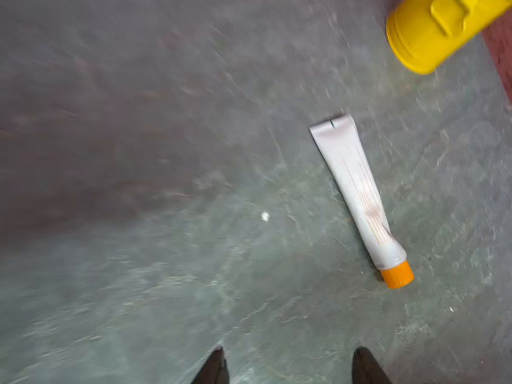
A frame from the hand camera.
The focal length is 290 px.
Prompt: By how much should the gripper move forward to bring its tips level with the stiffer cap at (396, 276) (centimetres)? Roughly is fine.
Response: 15

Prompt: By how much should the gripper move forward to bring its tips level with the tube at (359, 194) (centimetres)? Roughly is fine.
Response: 19

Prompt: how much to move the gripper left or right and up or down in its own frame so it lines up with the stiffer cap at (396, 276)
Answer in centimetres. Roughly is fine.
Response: right: 10, down: 10

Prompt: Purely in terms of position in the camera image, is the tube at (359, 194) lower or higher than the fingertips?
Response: higher

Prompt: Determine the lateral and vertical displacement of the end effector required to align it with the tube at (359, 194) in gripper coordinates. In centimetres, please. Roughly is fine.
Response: right: 7, down: 3

